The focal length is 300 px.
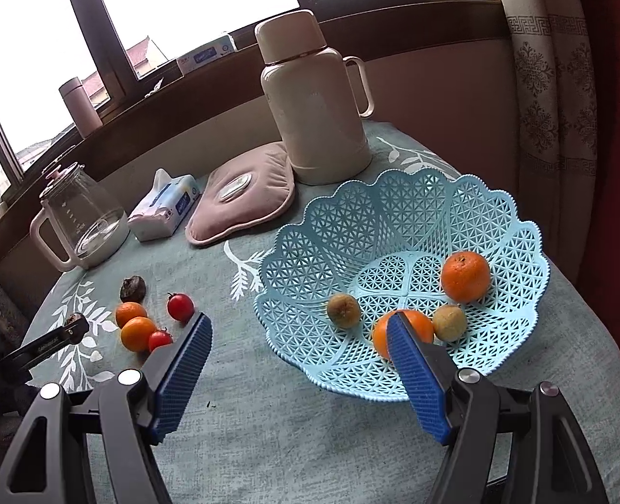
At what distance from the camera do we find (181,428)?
7.96 inches

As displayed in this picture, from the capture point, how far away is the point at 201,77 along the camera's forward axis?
522mm

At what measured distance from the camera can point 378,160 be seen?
42.1 centimetres

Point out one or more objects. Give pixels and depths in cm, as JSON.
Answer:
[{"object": "blue lattice basket", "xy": [397, 214], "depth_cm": 28.3}]

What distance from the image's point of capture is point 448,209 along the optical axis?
0.836 ft

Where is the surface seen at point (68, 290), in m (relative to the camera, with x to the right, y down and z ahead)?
(-0.473, 0.081, 0.442)

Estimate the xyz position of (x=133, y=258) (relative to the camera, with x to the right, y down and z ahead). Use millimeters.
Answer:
(-292, 13, 433)

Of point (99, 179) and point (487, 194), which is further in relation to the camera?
point (99, 179)

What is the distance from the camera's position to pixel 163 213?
0.438 meters

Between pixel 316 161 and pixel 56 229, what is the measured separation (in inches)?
20.09

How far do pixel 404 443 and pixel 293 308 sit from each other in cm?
13.3

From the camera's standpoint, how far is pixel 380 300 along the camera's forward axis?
0.791ft

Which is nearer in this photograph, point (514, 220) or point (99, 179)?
point (514, 220)

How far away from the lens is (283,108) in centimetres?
36.5

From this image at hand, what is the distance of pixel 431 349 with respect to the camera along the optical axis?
0.090 metres

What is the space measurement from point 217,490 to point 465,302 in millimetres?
226

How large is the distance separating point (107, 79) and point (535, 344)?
98.0cm

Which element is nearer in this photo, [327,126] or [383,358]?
[383,358]
